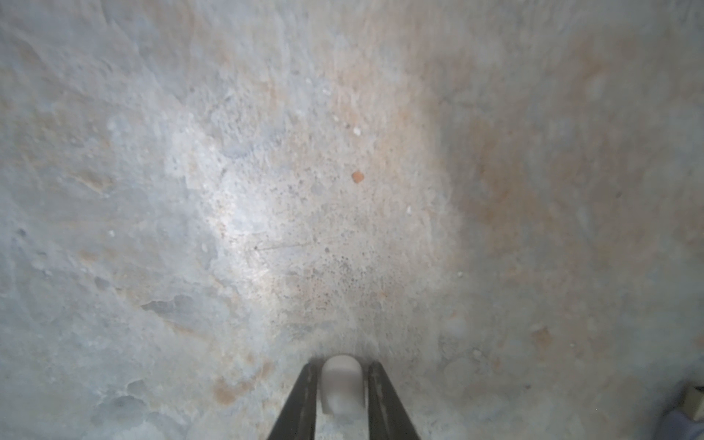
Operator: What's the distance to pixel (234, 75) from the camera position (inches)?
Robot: approximately 2.8 inches
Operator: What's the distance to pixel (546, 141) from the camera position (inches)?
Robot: approximately 3.0 inches
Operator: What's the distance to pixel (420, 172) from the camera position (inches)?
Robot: approximately 3.1 inches
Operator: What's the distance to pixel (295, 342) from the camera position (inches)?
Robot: approximately 3.7 inches
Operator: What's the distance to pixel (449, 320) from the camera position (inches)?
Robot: approximately 3.6 inches
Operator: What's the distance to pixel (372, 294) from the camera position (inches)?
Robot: approximately 3.5 inches
